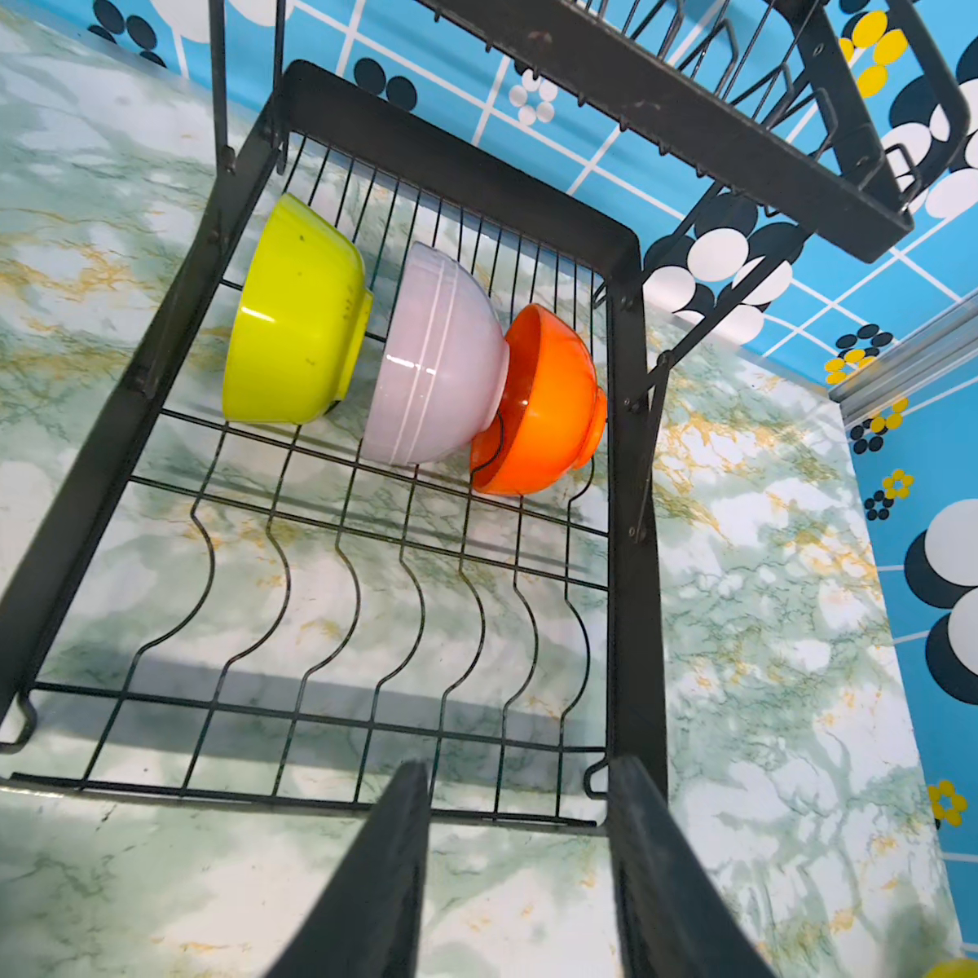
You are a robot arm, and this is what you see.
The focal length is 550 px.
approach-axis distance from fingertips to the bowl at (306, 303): 19.6 centimeters.
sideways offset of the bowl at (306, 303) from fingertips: Left: 9.3 centimeters.
